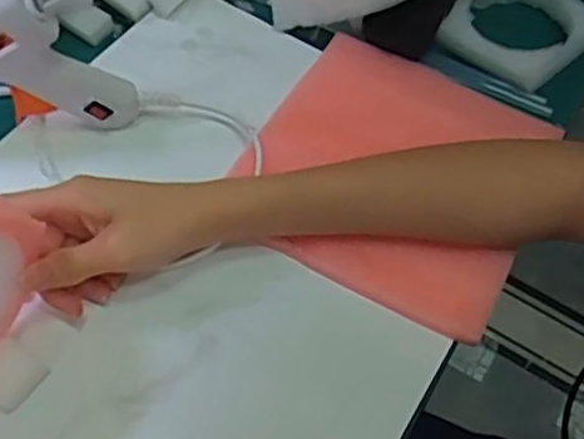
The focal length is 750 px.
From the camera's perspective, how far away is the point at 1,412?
391mm

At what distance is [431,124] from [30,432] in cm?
30.1

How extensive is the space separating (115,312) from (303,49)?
0.23 metres

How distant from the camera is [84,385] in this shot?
402mm

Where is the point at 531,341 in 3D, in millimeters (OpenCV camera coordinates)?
(399, 203, 1225)

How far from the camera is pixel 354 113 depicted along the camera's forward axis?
49.5cm

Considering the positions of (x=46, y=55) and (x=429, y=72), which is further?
(x=429, y=72)

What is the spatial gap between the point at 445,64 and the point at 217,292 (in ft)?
0.79

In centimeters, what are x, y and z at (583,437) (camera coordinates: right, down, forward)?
(46.5, 34.8, 117.7)

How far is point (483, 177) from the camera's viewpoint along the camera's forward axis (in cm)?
41.1

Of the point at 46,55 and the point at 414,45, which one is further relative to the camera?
the point at 414,45

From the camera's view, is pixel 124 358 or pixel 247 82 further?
pixel 247 82

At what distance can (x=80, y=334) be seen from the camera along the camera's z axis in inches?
16.44

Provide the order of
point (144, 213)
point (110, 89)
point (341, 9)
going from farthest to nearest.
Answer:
point (341, 9) → point (110, 89) → point (144, 213)

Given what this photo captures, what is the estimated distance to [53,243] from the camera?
15.85 inches

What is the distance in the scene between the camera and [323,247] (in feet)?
1.42

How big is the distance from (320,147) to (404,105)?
7.0cm

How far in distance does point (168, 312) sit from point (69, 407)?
6.9 centimetres

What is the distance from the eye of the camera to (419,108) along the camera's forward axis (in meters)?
0.50

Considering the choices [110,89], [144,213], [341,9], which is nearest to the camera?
[144,213]

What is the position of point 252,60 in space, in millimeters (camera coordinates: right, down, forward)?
(-27, -111, 525)

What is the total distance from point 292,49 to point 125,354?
24.6cm

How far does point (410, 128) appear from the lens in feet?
1.62
